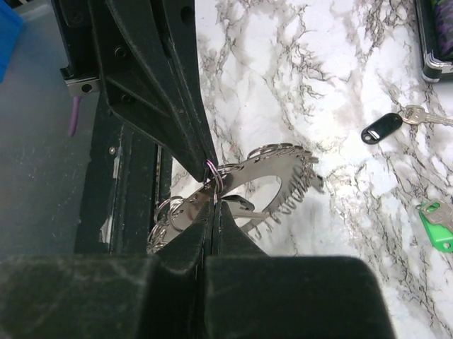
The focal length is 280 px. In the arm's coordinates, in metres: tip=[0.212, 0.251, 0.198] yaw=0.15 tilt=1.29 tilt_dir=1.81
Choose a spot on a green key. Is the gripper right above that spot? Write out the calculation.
Green key: pixel (436, 213)
Spot straight below the gripper: (272, 249)
Error right in the picture ≈ 0.165 m
Error up in the picture ≈ 0.025 m
Picture right, in the arm's axes = (cos(yaw), sin(yaw)) = (cos(0.15), sin(0.15)) = (0.989, 0.149)
Picture up, in the arm's axes = (-sin(yaw), cos(yaw)) = (-0.149, 0.989)
Move = error right · picture right + error up · picture up = 0.165 · (0.989, 0.149) + 0.025 · (-0.149, 0.989) = (0.159, 0.049) m
Target = tip + move = (0.212, 0.251) + (0.159, 0.049) = (0.371, 0.300) m
Distance to move = √(0.159² + 0.049²) = 0.166 m
Lined up (within 0.02 m)? 0.166 ≥ 0.02, so no
